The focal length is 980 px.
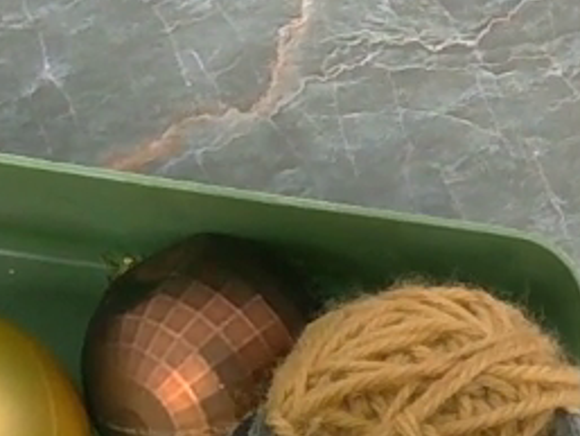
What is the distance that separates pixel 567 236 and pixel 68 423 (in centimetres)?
12.6

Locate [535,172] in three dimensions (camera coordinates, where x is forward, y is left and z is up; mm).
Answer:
(235, -60, 11)

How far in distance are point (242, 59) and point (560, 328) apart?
0.336 ft

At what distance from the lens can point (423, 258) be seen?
18.0 cm

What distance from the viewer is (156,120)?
8.90 inches

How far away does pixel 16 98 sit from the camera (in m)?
0.22

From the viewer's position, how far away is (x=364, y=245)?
0.18 m

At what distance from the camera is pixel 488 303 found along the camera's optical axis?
145 millimetres

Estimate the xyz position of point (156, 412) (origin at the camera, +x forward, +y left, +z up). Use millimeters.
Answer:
(171, 23, -34)

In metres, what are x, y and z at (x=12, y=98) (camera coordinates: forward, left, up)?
(0.223, 0.058, 0.025)

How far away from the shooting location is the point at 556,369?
138 millimetres

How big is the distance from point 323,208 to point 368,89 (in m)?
0.08

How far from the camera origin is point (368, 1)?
0.24 m

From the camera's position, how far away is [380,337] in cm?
13.9

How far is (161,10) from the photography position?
23.2 centimetres

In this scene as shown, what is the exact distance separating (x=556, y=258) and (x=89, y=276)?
10.0cm
